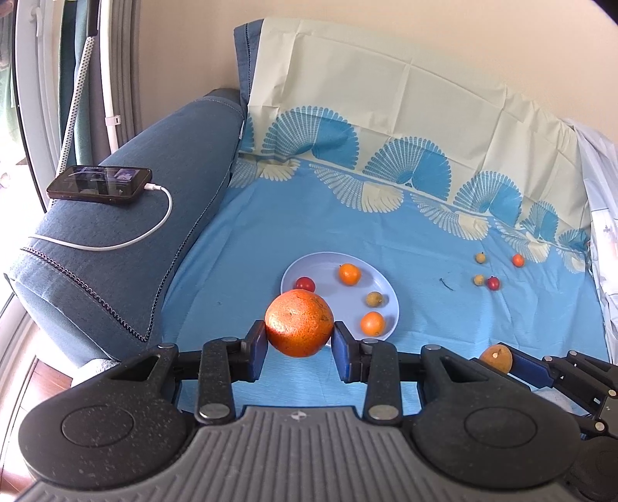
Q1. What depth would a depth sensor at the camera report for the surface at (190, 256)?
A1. Approximately 44.6 cm.

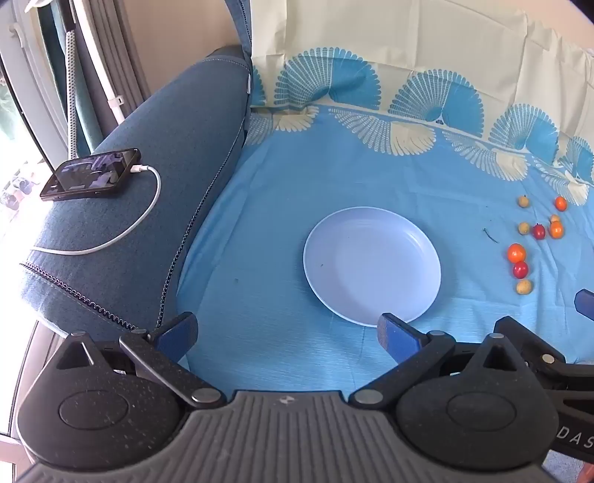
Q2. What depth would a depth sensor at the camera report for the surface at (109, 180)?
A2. Approximately 25.8 cm.

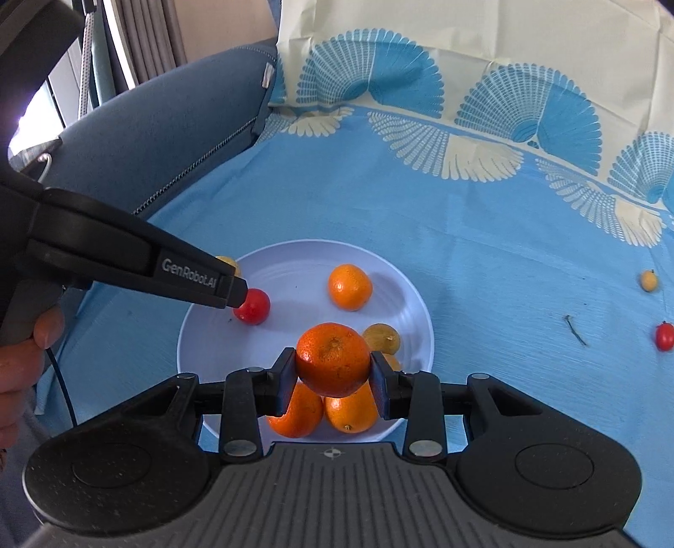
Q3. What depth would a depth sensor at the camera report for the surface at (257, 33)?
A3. Approximately 62.5 cm.

